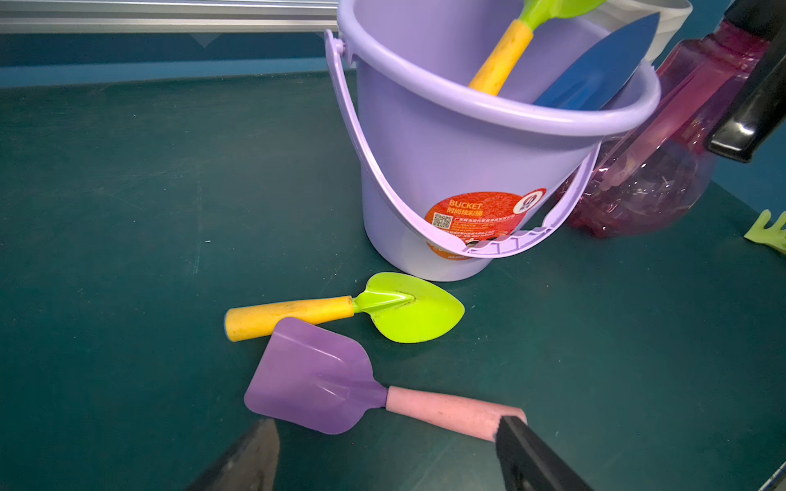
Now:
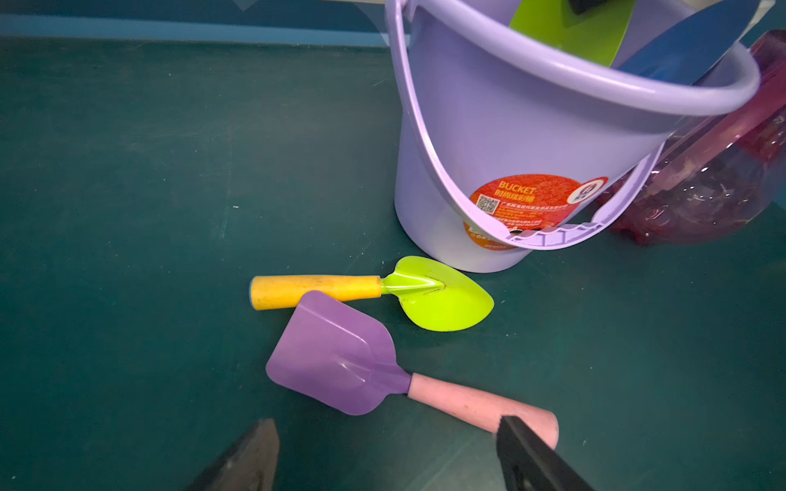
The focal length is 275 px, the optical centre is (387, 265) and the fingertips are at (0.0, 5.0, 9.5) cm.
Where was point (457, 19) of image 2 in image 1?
[386, 66]
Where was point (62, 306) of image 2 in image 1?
[36, 359]
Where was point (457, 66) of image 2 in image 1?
[396, 104]
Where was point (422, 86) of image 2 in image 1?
[368, 122]
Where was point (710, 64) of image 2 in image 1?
[622, 82]
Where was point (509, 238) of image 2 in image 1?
[466, 250]
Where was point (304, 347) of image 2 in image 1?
[282, 373]
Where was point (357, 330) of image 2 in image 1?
[333, 351]
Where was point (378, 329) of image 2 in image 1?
[354, 347]
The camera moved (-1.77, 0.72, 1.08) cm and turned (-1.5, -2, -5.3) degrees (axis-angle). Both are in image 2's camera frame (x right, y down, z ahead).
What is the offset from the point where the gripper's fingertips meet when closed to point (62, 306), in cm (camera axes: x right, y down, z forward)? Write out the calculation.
In image 1: (36, 359)
Lens distortion: small, but non-square pixels can throw off triangulation
Depth ≈ 19.8 cm
Right of the camera ≈ -23.5 cm
Down from the camera ≈ 2.6 cm
From the fingertips = (right, down, depth) - fingertips = (-23.5, 2.6, 19.8) - (0.0, 5.0, 9.5) = (-23.5, -2.4, 10.3) cm
Would the fingertips close on that exact spot? no
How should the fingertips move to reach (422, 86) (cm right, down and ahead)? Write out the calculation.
In image 1: (368, 122)
Lens distortion: small
With the camera's turn undone = (368, 122) rotated by (1.5, 2, 5.3) degrees = (391, 112)
Shift in x = 391 - 422 = -31 px
Pixels from centre = 391 - 387 = 4 px
Depth = (focal length × move right - pixels from centre × move ahead) / shift = (275 × (-1.77) - 4 × 1.08) / (-31) = (-486.75 - 4.32) / (-31) = -491.07 / (-31) = 15.8 cm
Right of the camera ≈ 2.0 cm
Down from the camera ≈ -9.7 cm
From the fingertips = (right, down, depth) - fingertips = (2.0, -9.7, 15.8) - (0.0, 5.0, 9.5) = (2.0, -14.7, 6.3) cm
Would the fingertips close on that exact spot? no
